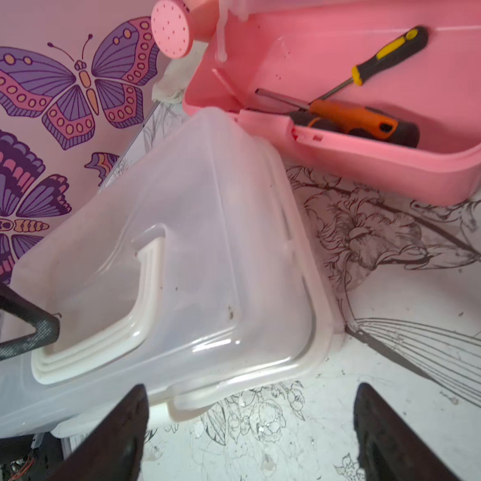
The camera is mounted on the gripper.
1. What advance is still needed to bring the fingertips level with the lid near column 178, row 277? Roughly is fine.
Still 2 inches.
2. Is the gripper to the left of the lid near column 178, row 277 in the image? Yes or no?
No
